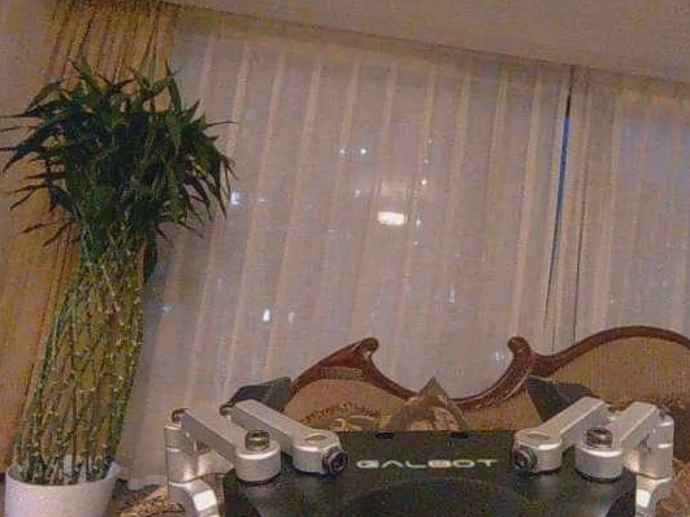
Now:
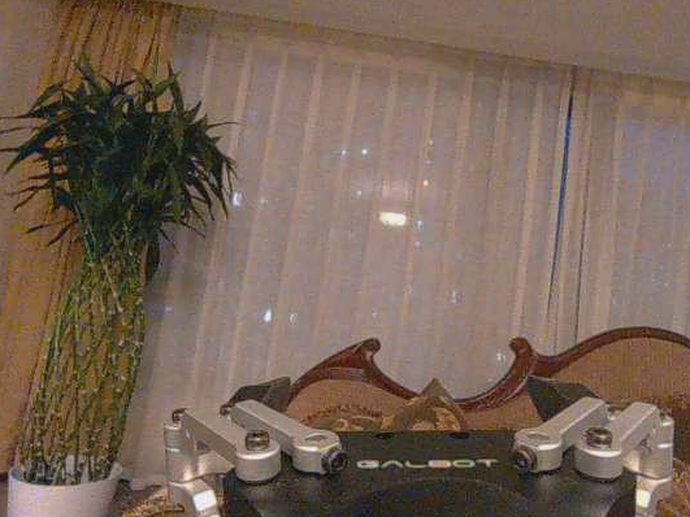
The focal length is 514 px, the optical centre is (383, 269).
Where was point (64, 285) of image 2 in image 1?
[61, 284]
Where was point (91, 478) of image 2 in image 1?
[89, 478]
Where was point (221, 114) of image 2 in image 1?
[219, 114]
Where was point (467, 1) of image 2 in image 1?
[465, 1]
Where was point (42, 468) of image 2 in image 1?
[39, 468]
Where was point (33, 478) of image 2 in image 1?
[30, 478]
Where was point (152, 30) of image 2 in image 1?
[150, 29]
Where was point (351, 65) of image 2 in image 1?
[350, 65]
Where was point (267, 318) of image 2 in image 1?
[265, 318]
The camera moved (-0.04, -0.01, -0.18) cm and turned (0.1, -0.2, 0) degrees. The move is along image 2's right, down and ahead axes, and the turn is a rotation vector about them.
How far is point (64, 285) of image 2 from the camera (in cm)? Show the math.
Match in image 1: (61, 284)
Lens distortion: small
Without the rotation = (61, 284) rotated by (-0.1, 0.2, 0) degrees = (63, 285)
Disparity in x = 63 − 64 = -1 px, too small to triangulate
Depth ≈ 232.5 cm
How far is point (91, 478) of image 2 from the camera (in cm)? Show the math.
Match in image 1: (89, 478)
Lens distortion: small
Without the rotation = (89, 478) rotated by (-0.1, 0.2, 0) degrees = (91, 479)
Disparity in y = 479 − 478 = 1 px, too small to triangulate
Depth ≈ 174.7 cm
